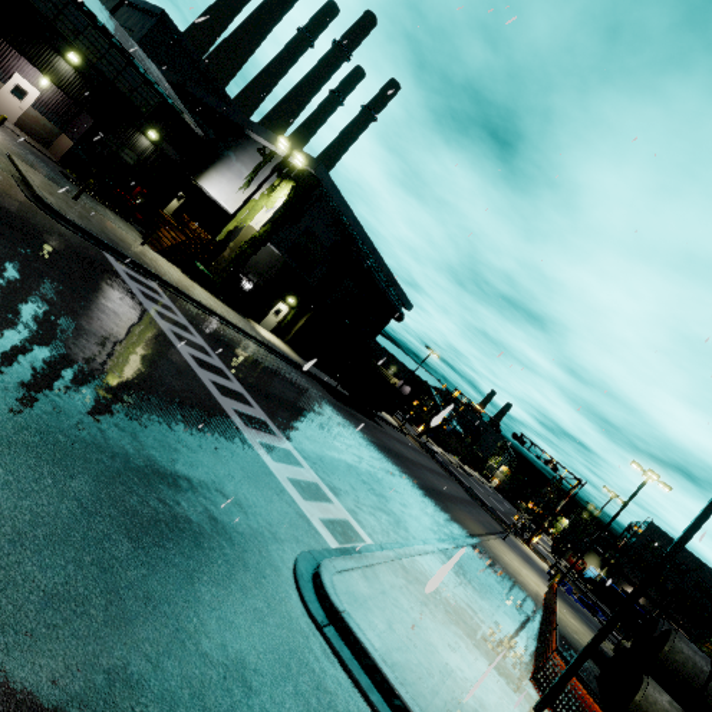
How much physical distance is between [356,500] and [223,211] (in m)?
28.9

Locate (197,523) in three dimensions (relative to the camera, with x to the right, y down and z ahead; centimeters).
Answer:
(-252, 263, 740)

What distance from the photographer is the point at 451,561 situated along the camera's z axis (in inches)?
49.8

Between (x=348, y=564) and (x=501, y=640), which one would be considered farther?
(x=501, y=640)

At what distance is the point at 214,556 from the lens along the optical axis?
7.05m

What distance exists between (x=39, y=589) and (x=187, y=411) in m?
6.51

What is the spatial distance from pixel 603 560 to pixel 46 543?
9537 cm

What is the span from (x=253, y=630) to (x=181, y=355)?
31.4ft

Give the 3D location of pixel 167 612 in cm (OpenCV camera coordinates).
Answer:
(-219, 295, 547)

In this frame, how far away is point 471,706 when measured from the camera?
28.9 ft

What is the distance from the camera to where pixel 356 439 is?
85.2ft

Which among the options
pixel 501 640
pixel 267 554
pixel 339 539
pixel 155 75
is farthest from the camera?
pixel 155 75

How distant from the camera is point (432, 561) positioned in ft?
50.1

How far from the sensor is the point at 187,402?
11.3 meters

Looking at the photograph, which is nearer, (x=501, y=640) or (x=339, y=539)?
(x=339, y=539)

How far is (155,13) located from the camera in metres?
42.3

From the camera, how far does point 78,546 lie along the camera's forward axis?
5.24m

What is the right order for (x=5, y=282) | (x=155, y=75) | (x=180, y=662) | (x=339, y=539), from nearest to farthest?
(x=180, y=662) → (x=5, y=282) → (x=339, y=539) → (x=155, y=75)

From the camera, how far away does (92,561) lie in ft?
17.1

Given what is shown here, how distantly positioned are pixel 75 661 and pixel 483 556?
73.7 ft

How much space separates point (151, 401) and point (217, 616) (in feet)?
16.9

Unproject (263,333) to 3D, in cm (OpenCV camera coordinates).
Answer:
(-650, -160, 3200)
